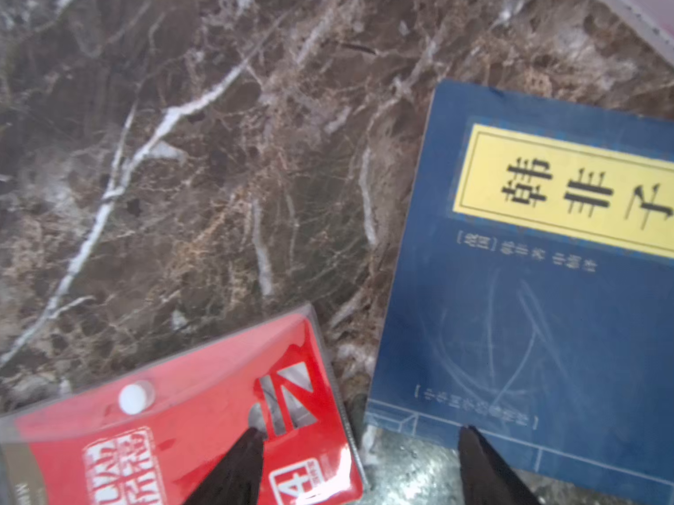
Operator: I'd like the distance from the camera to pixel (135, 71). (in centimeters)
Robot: Roughly 15.7 centimeters from the viewpoint.
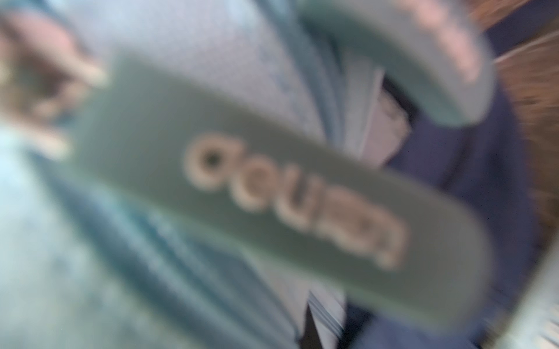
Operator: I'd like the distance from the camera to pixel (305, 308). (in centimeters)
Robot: Roughly 7.4 centimeters from the viewpoint.
